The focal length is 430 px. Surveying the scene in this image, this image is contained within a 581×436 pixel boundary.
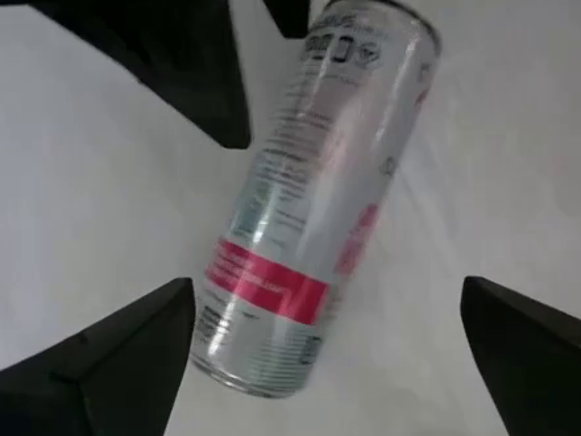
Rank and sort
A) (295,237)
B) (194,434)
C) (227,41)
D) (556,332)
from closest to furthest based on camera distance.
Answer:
(556,332) → (227,41) → (295,237) → (194,434)

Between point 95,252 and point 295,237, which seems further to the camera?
point 95,252

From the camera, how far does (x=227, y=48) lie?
109mm

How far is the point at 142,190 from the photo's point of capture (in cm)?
20.8

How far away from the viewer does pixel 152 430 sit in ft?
0.25

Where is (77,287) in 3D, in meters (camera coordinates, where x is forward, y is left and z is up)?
(0.205, 0.103, -0.034)

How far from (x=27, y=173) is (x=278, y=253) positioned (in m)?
0.14

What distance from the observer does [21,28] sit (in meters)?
0.21

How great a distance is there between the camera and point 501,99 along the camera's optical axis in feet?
0.70

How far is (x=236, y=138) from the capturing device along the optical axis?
0.449ft

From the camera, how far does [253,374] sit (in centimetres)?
15.0

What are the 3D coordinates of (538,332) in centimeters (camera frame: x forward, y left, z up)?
(8.3, -4.9, -2.3)

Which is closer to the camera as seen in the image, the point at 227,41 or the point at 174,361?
the point at 174,361

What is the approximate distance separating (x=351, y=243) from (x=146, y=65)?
3.56 inches

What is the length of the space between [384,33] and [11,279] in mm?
201

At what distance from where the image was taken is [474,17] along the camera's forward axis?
0.21 m

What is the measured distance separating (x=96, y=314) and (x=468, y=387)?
0.19 meters

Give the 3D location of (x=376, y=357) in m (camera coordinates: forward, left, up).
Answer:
(0.208, -0.042, -0.069)

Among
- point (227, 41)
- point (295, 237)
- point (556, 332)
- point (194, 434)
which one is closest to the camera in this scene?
point (556, 332)

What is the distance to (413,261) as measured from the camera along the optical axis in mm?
210

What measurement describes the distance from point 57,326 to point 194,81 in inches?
6.00

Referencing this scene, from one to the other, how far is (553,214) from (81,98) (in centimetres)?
24.2
